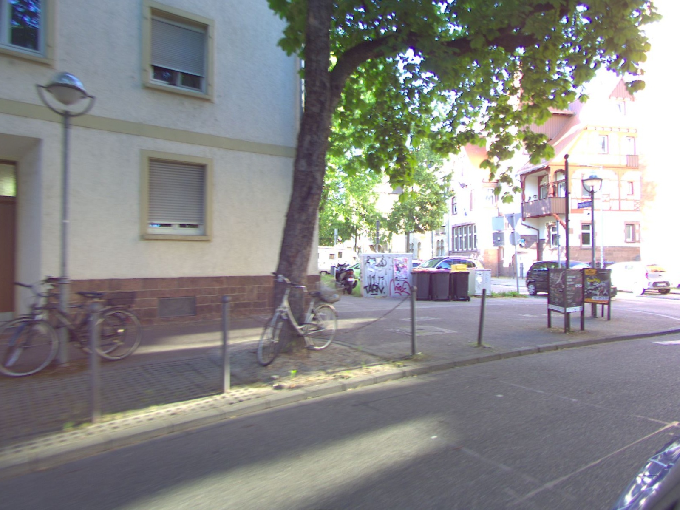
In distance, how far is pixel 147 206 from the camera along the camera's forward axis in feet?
28.1

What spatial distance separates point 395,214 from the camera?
29.0 metres

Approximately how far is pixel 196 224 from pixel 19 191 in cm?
335

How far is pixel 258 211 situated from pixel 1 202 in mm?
4931

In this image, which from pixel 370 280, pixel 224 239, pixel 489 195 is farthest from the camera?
pixel 489 195

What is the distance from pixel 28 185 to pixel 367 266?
11040mm

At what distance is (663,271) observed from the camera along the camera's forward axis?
65.3 feet

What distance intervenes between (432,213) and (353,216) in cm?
1430

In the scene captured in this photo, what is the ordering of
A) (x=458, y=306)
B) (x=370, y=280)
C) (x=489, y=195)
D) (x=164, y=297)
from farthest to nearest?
(x=489, y=195) > (x=370, y=280) > (x=458, y=306) > (x=164, y=297)

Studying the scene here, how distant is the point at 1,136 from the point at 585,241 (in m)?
37.3

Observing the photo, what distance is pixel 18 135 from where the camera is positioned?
720 centimetres

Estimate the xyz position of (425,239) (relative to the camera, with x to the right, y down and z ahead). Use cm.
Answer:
(1053, -186, 5274)

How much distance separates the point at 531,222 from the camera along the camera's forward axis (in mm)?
37459

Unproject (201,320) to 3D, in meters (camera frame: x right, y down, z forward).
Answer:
(-2.96, 1.35, 8.91)

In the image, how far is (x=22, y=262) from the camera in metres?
7.61

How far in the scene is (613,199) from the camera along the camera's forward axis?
35.0 metres

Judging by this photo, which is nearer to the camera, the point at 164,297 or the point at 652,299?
the point at 164,297

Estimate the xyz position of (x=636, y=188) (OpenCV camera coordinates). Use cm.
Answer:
(2430, -528, 3562)

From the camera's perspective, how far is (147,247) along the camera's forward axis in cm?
850

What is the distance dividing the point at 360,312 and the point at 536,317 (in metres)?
4.24

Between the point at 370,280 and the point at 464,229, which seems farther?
the point at 464,229

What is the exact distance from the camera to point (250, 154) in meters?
9.81
